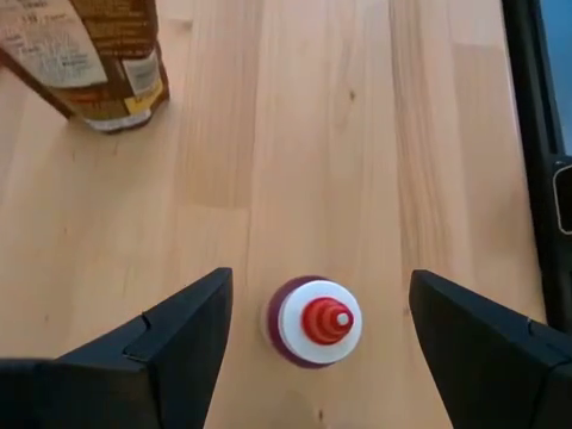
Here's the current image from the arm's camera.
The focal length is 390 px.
1. What lateral offset do the fingertips have to make up to be aligned with the brown packet? Measure in millimetres. Leave out the unit. Count left as positive.
+103
2. How much up-down offset separates the brown packet from the TCP's approach line in the tool frame? Measure in millimetres. Leave out the unit. Count up as positive.
+69
3. How far forward along the gripper's pointing direction does the brown packet sit relative to the gripper's fingertips? Measure in millimetres. Leave out the unit.
91
